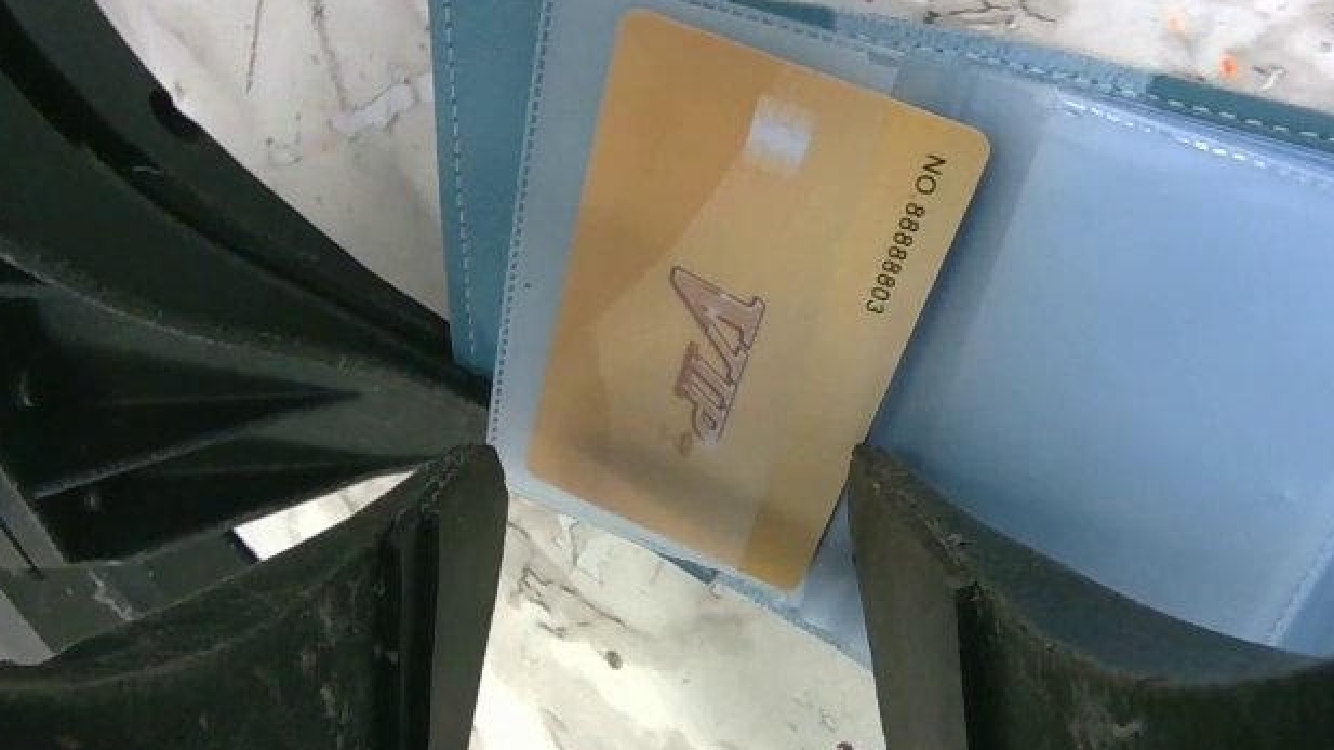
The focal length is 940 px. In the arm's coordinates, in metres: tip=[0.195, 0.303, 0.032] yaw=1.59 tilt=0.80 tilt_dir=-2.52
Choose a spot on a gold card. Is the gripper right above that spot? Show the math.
Gold card: pixel (779, 184)
Where the gripper would land: (699, 450)
Error right in the image: about 0.017 m
Error up in the image: about 0.045 m
Image right, in the arm's axes = (cos(yaw), sin(yaw)) = (cos(1.59), sin(1.59)) = (-0.019, 1.000)
Image up, in the arm's axes = (-sin(yaw), cos(yaw)) = (-1.000, -0.019)
Move = error right * image right + error up * image up = 0.017 * (-0.019, 1.000) + 0.045 * (-1.000, -0.019) = (-0.045, 0.016) m
Target = tip + move = (0.195, 0.303) + (-0.045, 0.016) = (0.150, 0.319) m
Distance to move = sqrt((-0.045)^2 + 0.016^2) = 0.048 m
Lined up (within 0.02 m)? 0.048 >= 0.02, so no
